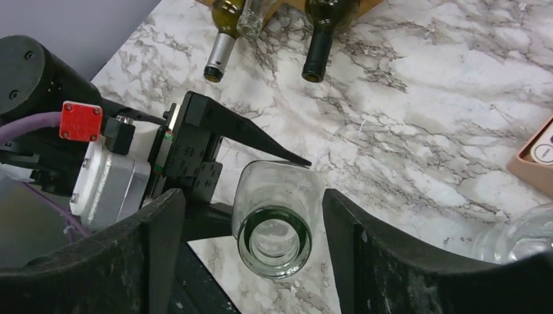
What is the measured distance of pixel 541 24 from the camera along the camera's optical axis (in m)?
0.431

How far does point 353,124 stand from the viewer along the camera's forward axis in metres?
0.476

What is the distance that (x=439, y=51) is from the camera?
0.465 meters

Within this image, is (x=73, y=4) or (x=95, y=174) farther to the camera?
(x=73, y=4)

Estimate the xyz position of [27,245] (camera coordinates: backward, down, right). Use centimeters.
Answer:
(-61.9, 16.9, -47.6)

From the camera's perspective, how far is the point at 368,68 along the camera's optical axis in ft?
1.620

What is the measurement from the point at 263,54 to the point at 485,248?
16.76 inches

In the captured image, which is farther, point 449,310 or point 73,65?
point 73,65

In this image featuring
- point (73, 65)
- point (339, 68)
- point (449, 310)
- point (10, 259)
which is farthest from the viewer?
point (73, 65)

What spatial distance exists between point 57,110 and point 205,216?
0.122 m

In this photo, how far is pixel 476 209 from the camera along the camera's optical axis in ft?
1.290

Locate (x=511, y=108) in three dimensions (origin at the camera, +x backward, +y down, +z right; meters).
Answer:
(-0.413, -0.060, 0.289)

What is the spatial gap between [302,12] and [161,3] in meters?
0.337

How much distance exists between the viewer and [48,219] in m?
0.622

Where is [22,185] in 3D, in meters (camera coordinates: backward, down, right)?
(-0.672, 0.059, -0.530)

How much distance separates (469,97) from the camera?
434mm

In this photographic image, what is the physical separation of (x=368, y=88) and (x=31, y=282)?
1.581 ft

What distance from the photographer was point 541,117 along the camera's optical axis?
1.309 feet

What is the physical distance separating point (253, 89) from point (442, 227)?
0.344 metres

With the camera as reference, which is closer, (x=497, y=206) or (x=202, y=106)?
(x=202, y=106)

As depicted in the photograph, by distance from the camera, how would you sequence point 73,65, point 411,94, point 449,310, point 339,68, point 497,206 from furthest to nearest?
1. point 73,65
2. point 339,68
3. point 411,94
4. point 497,206
5. point 449,310

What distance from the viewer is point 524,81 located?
0.417 meters

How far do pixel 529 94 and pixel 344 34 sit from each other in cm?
26.0
